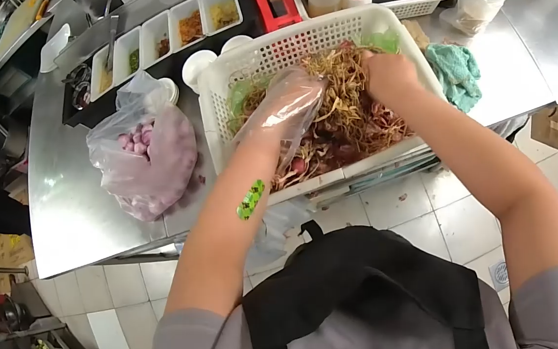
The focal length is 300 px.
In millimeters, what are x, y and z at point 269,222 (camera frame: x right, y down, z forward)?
(-27, 123, 772)

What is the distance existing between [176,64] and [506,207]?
0.59 metres

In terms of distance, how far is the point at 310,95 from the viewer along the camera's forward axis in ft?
1.28

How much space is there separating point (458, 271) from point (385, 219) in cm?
102.6

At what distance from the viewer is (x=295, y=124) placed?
38.6 centimetres

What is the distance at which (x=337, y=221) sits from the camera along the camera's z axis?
49.92 inches

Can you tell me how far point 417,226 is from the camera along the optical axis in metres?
1.19

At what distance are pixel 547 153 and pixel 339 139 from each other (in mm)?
1379

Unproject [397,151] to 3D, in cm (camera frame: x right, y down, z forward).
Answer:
(16.6, -3.2, 39.8)

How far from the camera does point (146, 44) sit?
55.6 centimetres

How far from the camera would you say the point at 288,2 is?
49.5 centimetres

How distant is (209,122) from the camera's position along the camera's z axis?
438 millimetres

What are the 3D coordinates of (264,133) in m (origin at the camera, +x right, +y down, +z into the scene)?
(-0.018, -0.050, 0.365)

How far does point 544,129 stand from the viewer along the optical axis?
1074 millimetres

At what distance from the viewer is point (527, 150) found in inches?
43.09

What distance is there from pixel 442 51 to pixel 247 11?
0.38 metres
